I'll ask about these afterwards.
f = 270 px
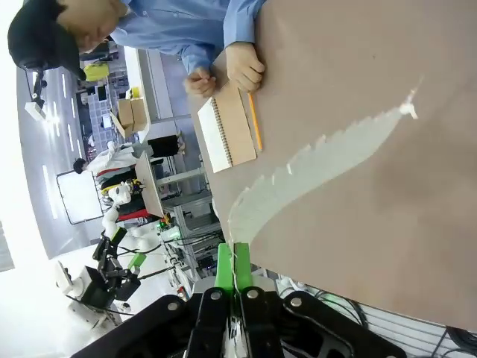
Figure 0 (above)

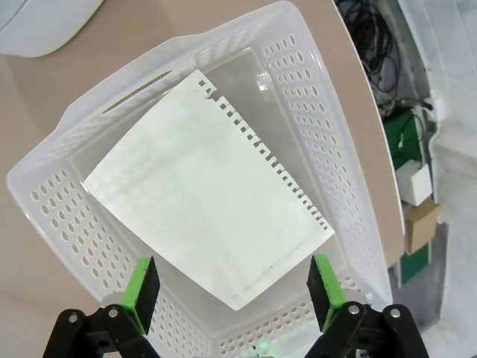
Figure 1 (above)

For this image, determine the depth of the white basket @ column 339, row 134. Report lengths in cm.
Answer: The camera is 16.1 cm from the white basket @ column 339, row 134.
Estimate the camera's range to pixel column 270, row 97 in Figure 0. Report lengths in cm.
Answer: It's about 52.4 cm away.
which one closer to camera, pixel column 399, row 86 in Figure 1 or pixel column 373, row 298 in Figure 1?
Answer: Pixel column 373, row 298 in Figure 1 is nearer.
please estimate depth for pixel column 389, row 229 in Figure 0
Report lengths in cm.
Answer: Around 35.3 cm.
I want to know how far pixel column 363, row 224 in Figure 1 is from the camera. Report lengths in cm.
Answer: It's 19.5 cm away.
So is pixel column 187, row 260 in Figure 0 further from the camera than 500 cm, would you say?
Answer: no
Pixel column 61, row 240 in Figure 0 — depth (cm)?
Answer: Roughly 409.8 cm from the viewpoint.
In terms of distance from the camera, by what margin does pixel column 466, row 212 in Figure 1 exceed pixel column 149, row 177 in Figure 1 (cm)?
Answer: Roughly 83.9 cm farther from the camera.
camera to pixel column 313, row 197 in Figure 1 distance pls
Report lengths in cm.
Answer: Depth: 25.4 cm.
